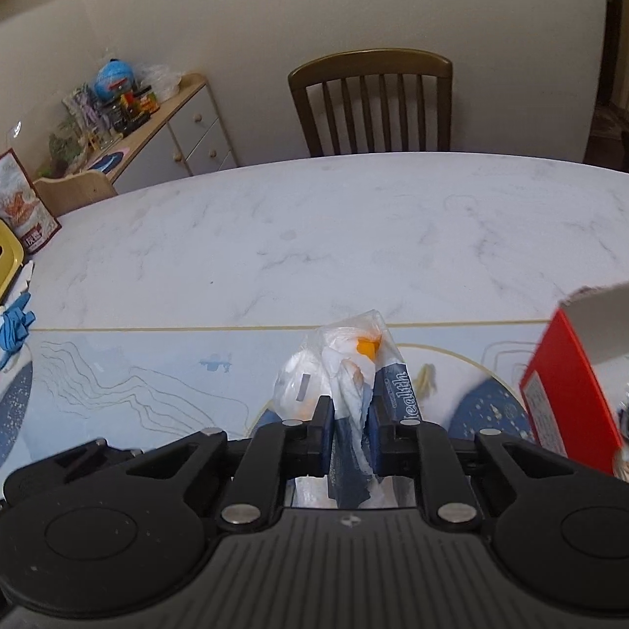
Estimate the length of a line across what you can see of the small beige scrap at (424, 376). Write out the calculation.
Real size ≈ 3.0 cm
Opposite edges: (423, 364), (426, 399)
Size in the image = √((426 − 423)² + (399 − 364)²) = 35 px
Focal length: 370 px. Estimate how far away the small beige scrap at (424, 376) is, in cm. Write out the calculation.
Depth = focal length × real size ÷ size in the image = 370 × 3.0 ÷ 35 = 31.7 cm
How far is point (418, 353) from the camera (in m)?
0.313
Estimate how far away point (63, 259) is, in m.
0.516
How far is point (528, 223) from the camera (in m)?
0.386
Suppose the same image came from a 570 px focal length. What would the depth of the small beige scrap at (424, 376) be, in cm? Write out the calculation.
Depth = focal length × real size ÷ size in the image = 570 × 3.0 ÷ 35 = 48.9 cm
